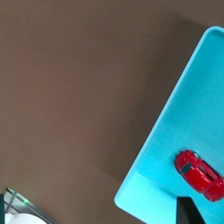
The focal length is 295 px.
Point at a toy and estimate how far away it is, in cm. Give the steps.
Position in the image: (201, 176)
Edge pixels: (176, 155), (223, 196)
Size in the image = √((223 − 176)² + (196 − 155)²) = 62 px
True size ≈ 10.3 cm
Distance = focal length × true size / size in the image = 295 × 10.3 / 62 = 49.0 cm
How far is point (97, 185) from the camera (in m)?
0.58
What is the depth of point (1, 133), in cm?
61.6
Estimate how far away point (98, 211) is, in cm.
60.2
